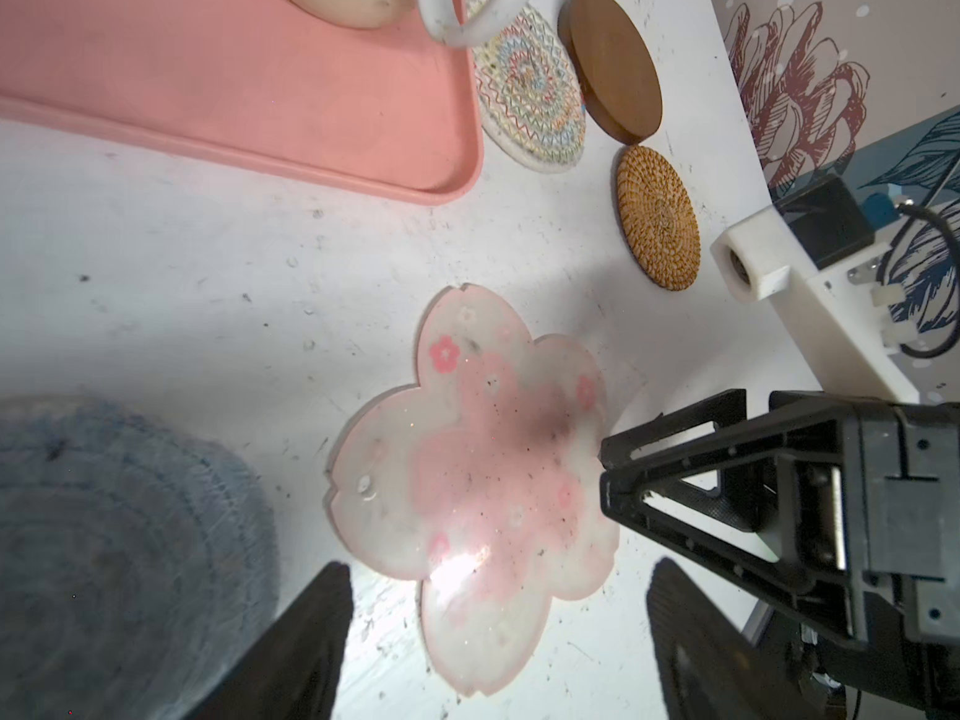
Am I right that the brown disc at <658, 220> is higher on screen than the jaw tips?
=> yes
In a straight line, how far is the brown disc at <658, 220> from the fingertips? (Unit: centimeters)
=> 28.6 cm
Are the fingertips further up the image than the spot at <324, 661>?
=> yes
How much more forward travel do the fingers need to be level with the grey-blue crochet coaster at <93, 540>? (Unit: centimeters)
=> 1.3 cm
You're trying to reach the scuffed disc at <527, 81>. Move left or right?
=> right
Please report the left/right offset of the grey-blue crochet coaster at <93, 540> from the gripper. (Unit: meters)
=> left: 0.102 m
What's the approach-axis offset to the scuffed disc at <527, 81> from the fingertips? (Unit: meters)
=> 0.224 m
